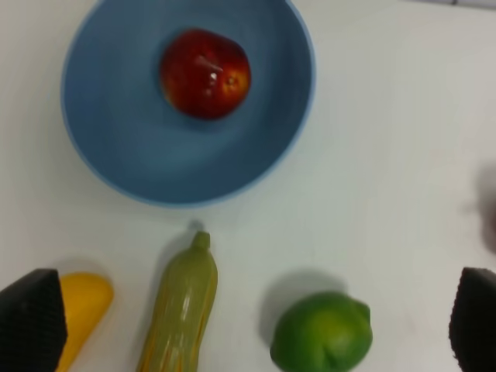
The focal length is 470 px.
how much to nudge the hand left or right for the apple
Roughly is fine. Use a full sentence.
=> Laterally, the apple lies away from the gripper tips by 0.04 m left.
Move the jaws to point at the lime: how far each way? Roughly is fine. Use a full sentence.
=> In the plane at right angles to the fingers, the tool must move to align with the lime by 0.05 m right and 0.16 m down.
For the bowl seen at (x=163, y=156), what's the left/right correction for the gripper? Roughly is fine. Use a full sentence.
=> With respect to the gripper tips, the lateral displacement of the bowl is 0.08 m left.
On the wrist camera, does the arm need to shift up or down to be pointed dead at the apple? Use a full sentence.
=> To point right at the apple, the image-frame shift for the gripper is up.
Advance the TCP 0.43 m along its approach direction: would it remain short of the lime? (Y/N)
=> N.
